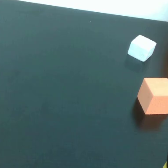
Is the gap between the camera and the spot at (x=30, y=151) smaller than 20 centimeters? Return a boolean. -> false
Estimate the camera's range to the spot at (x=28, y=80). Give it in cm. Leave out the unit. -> 39.4
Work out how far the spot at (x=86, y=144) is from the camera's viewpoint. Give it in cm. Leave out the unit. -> 32.1
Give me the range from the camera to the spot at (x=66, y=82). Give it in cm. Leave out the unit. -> 40.4
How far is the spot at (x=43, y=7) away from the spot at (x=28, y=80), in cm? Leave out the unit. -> 25.0
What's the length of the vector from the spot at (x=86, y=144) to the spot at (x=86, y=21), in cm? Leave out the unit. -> 32.5
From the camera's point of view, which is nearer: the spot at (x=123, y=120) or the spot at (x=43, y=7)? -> spot at (x=123, y=120)
